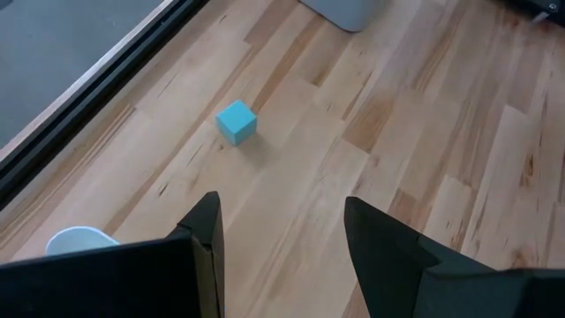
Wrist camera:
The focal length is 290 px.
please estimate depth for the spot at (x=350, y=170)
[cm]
It's roughly 31.3cm from the lens.
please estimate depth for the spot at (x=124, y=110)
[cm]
It's roughly 30.1cm from the lens.
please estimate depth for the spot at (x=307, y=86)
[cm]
It's roughly 34.2cm from the lens.
